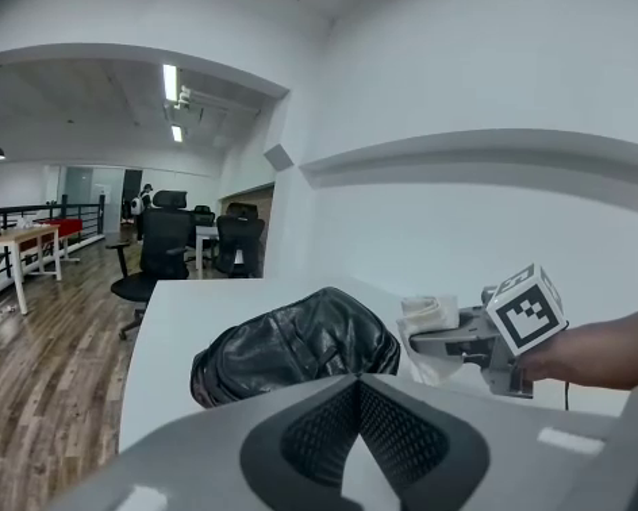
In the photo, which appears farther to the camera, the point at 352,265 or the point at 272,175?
the point at 272,175

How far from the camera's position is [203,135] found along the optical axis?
5167mm

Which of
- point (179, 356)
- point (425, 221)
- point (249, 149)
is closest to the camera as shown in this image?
point (179, 356)

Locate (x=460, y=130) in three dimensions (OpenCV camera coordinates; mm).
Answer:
(497, -484, 590)

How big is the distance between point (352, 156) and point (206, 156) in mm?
5832

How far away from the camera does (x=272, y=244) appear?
1.89 m

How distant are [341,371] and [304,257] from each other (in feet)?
4.93

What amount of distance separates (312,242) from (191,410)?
1.48m

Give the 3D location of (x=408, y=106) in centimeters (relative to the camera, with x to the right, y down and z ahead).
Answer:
(38.4, -70.8, 78.7)

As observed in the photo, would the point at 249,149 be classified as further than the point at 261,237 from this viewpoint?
Yes

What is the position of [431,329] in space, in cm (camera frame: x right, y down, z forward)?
(14.9, 9.8, 23.3)

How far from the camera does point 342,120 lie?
3.909ft

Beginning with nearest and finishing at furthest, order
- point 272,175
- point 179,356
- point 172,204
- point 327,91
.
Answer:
1. point 179,356
2. point 327,91
3. point 172,204
4. point 272,175

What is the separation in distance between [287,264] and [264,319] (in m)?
1.32

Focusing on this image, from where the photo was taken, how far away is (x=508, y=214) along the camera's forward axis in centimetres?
56.2

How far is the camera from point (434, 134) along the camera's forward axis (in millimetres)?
680

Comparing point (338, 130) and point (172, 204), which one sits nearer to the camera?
point (338, 130)

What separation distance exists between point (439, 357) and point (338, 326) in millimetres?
177

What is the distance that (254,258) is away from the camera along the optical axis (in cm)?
246.9

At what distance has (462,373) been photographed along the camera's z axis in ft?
1.15

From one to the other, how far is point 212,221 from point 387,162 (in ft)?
12.13

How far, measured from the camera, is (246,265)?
2.40m

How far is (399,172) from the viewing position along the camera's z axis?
1004 mm
